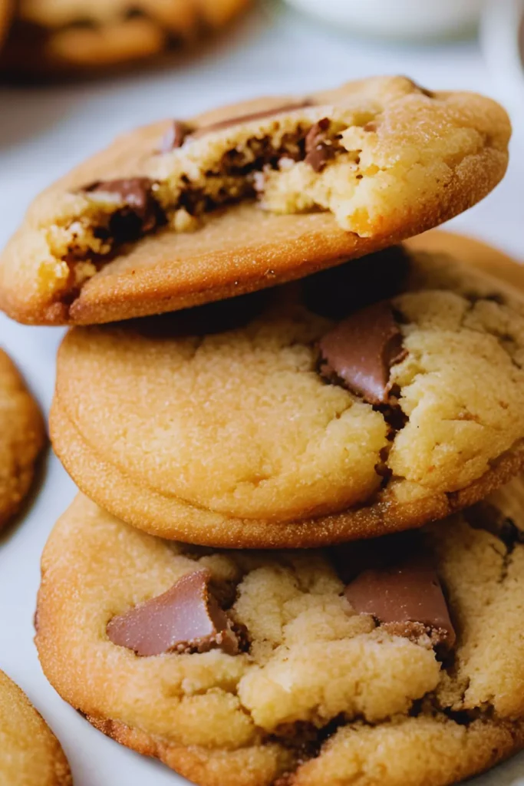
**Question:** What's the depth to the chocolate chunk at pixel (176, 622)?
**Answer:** 0.196 metres

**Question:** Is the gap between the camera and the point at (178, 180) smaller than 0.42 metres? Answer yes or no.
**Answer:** yes

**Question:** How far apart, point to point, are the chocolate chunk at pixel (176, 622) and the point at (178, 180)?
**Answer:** 0.075 metres

